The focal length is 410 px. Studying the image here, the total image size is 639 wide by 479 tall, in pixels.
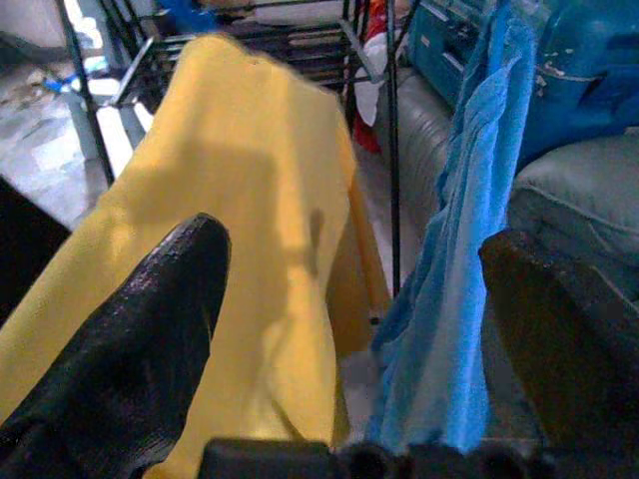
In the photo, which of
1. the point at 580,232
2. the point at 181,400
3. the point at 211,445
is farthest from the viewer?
the point at 580,232

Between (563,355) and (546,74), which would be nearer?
(563,355)

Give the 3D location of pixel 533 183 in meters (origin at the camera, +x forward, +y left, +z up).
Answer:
(0.532, -0.286, 0.065)

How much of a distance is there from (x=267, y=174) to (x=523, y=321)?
192 mm

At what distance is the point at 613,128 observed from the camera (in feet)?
1.76

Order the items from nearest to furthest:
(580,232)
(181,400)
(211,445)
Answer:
1. (211,445)
2. (181,400)
3. (580,232)

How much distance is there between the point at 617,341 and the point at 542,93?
0.58m

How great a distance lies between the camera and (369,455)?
0.06m

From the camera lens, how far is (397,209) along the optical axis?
824 millimetres

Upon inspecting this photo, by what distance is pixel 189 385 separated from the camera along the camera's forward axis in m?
0.08

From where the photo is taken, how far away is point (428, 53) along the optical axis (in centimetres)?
87.1

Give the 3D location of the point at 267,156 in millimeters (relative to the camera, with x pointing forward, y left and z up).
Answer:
(253, 33, 48)

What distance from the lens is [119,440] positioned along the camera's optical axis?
2.38 inches

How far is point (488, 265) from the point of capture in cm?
10.0

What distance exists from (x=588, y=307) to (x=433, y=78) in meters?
0.89

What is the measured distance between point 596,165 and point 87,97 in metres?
0.72

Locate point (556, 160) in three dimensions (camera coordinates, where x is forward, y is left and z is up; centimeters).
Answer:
(50.7, -30.3, 9.2)

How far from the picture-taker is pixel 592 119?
53.2cm

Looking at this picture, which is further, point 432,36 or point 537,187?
point 432,36

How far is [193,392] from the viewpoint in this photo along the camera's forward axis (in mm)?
79

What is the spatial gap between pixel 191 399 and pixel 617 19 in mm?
604

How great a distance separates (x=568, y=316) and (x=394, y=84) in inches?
28.36

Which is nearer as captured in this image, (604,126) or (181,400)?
(181,400)
